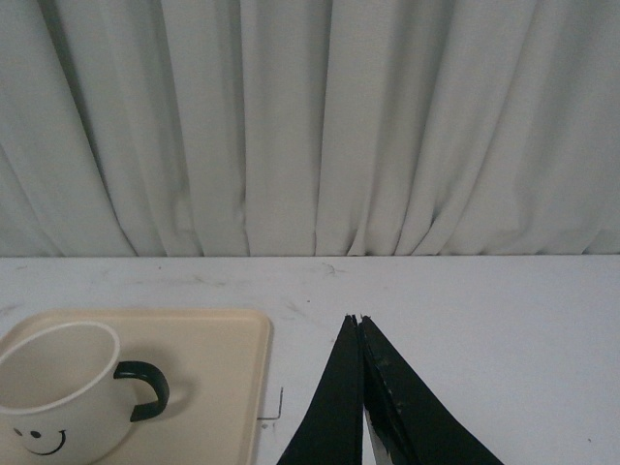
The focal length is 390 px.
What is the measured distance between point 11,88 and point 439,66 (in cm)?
48.5

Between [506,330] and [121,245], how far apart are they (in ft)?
1.802

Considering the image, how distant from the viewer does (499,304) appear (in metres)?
0.510

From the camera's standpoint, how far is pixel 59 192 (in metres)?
0.519

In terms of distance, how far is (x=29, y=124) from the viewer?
1.510 feet

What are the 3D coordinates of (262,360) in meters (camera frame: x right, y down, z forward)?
(-0.053, 0.135, 0.419)

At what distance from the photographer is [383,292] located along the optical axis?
531mm

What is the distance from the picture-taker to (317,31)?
0.417 meters

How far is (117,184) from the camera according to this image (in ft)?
1.695

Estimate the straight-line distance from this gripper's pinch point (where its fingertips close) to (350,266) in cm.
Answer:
48.5

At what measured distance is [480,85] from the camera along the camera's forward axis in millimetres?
430

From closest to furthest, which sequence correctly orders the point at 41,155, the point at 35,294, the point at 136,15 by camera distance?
the point at 136,15 → the point at 41,155 → the point at 35,294

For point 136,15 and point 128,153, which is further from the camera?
point 128,153

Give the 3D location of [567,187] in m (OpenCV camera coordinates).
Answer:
(0.350, -0.068, 0.522)

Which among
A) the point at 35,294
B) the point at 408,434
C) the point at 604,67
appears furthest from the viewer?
the point at 35,294

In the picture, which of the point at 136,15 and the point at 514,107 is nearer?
the point at 136,15

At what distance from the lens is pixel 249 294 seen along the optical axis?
0.528 meters

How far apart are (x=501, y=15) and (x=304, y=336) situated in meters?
0.406

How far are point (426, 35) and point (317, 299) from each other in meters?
0.342

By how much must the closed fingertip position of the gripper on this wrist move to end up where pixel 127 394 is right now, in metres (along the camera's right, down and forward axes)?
(-0.165, 0.113, 0.228)

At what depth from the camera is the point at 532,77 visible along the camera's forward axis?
1.431 feet

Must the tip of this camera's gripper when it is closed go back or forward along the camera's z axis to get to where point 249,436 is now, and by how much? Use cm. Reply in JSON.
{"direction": "forward", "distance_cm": 24.0}

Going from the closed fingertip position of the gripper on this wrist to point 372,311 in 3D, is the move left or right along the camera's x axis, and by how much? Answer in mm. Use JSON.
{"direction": "right", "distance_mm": 72}

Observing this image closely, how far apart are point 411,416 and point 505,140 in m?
0.494

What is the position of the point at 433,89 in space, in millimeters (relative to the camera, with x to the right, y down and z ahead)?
(143, -172, 447)

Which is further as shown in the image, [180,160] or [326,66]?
[180,160]

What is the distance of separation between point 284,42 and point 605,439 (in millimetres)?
500
